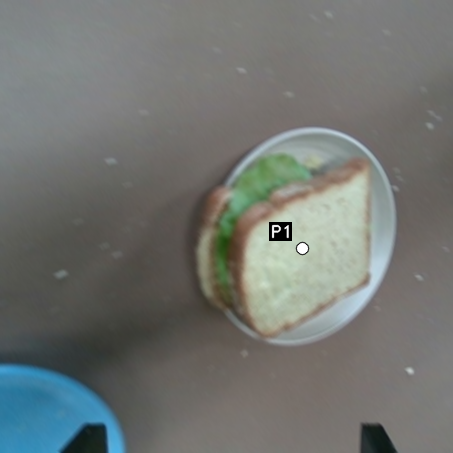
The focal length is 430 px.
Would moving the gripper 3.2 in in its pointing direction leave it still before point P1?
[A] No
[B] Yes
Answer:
B
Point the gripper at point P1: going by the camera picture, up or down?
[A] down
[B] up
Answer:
B
